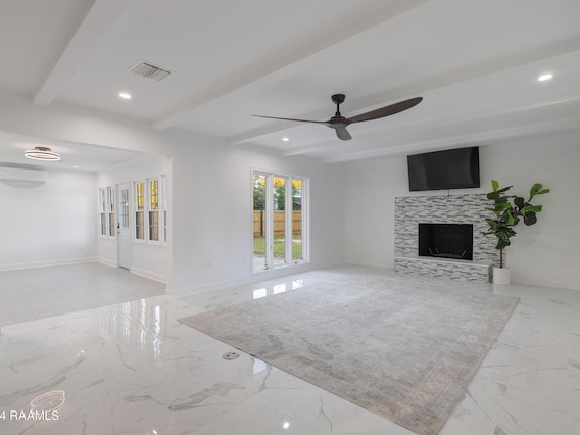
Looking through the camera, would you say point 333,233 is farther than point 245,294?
Yes

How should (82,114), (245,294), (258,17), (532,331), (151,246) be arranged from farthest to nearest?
(151,246), (245,294), (82,114), (532,331), (258,17)

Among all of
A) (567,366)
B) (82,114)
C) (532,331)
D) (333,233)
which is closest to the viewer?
(567,366)

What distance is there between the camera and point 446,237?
6.90 metres

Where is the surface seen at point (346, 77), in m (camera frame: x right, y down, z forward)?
(0.59, -1.46, 3.18)

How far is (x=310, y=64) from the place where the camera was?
2.69m

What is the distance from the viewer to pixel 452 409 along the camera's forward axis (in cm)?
210

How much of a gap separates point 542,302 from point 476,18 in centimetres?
429

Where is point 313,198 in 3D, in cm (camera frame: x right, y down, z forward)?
(60, -47, 759)

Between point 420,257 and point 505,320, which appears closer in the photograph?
point 505,320

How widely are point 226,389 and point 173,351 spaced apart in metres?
0.93

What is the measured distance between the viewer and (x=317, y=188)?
7702mm

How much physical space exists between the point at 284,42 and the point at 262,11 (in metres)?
0.41

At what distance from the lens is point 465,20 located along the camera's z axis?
7.38 feet

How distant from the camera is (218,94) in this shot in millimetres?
3502

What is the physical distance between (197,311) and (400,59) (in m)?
3.87

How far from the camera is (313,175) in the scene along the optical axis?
7.62 m

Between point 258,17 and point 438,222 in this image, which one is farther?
point 438,222

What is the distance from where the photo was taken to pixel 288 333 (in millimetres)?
3452

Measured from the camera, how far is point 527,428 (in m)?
1.89

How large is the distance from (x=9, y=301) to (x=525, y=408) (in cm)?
655

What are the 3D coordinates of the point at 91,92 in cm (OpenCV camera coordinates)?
(-230, -146, 361)

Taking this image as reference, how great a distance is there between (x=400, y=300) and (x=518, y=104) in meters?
3.12
